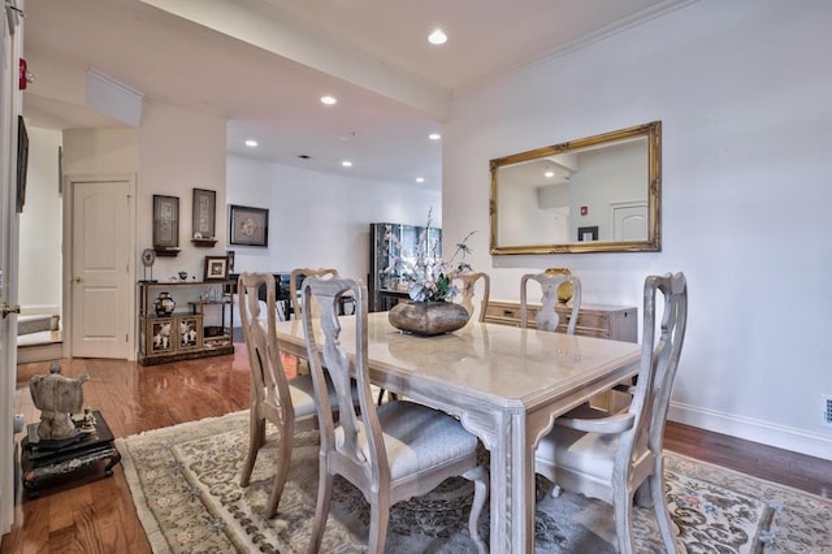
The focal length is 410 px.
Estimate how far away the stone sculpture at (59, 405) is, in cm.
195.8
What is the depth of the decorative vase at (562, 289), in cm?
325.8
